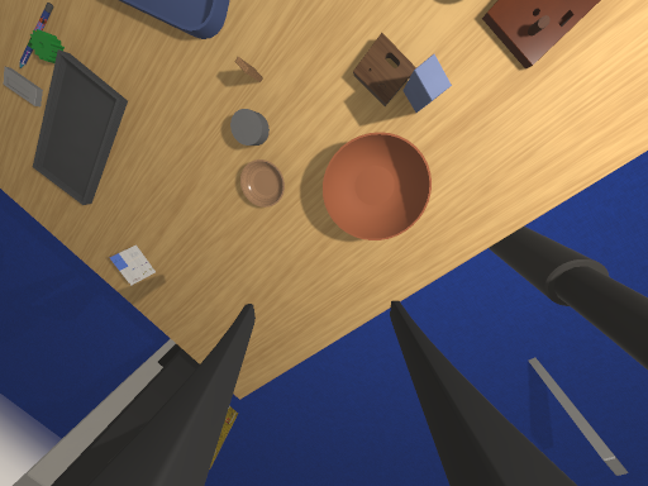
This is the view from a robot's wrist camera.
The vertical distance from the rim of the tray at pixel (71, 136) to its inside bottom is 0.6 in.
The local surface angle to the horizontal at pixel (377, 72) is 1°.
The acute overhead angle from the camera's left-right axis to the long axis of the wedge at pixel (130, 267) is 63°.
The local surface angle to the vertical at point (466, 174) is 90°.
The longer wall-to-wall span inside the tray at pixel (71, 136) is 9.7 in.
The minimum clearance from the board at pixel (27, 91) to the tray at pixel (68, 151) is 1.2 in.
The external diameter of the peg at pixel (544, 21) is 0.5 in.
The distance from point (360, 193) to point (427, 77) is 7.6 in.
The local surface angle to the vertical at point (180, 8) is 90°.
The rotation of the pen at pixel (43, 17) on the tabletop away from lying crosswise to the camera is 37°.
